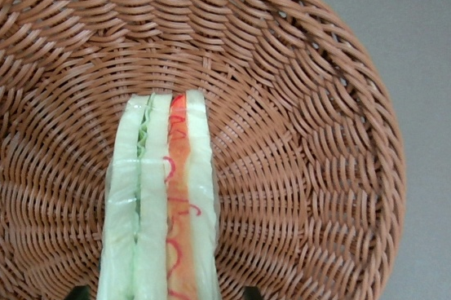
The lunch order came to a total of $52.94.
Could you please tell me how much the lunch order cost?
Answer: $52.94
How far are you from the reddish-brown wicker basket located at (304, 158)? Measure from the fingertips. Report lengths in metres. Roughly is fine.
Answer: Approximately 0.13 meters
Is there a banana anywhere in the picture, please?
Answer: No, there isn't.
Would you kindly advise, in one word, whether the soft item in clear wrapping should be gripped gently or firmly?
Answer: Gently
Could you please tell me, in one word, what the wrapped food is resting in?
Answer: Basket
